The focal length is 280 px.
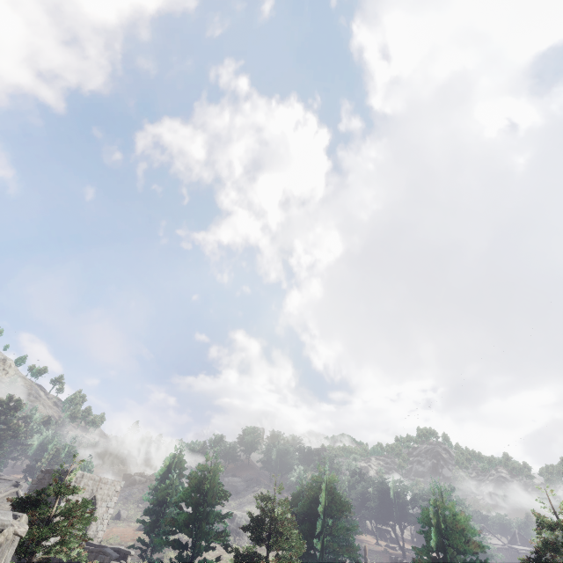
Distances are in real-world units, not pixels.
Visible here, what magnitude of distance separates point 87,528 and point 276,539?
19553 millimetres

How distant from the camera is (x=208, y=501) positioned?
23016 mm

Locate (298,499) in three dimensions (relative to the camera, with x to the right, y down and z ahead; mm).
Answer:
(1878, 23832, 30812)

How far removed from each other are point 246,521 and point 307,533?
31.3 metres

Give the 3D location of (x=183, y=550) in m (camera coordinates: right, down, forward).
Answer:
(-7.42, 20.32, 21.28)

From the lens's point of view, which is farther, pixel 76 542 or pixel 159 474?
pixel 159 474

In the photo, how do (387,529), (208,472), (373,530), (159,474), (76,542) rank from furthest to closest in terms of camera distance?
(387,529) > (373,530) > (159,474) > (208,472) > (76,542)

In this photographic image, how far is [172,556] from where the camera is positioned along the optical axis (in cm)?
3509

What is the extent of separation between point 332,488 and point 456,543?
1005 centimetres

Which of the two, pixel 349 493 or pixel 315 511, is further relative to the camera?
pixel 349 493

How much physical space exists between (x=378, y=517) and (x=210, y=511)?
182 ft

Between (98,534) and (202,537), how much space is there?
11.8 m

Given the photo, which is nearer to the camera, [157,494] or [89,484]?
[89,484]

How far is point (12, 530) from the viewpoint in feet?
28.7

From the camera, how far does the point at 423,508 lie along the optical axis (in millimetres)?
22578

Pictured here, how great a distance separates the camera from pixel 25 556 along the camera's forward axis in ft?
40.4

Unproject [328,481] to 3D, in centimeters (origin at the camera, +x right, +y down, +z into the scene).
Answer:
(451, 1920, 2700)

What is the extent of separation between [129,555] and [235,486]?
221 ft

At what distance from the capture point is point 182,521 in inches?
872

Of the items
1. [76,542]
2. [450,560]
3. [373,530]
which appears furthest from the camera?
[373,530]

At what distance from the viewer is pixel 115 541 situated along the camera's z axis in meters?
40.1

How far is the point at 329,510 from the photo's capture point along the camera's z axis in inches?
1005

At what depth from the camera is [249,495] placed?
2758 inches
